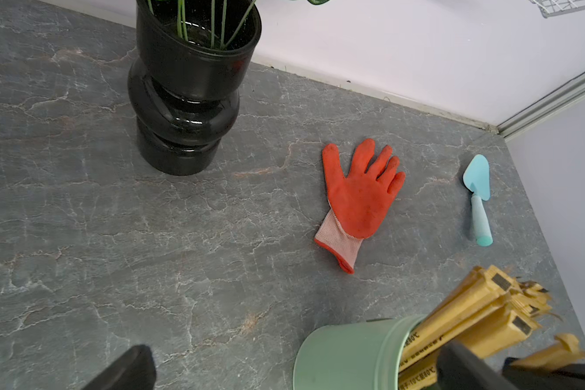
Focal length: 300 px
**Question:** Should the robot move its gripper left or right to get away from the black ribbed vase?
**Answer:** right

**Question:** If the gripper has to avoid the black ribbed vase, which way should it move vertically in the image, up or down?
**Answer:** down

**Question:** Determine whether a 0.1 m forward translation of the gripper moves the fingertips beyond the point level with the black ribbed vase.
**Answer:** no

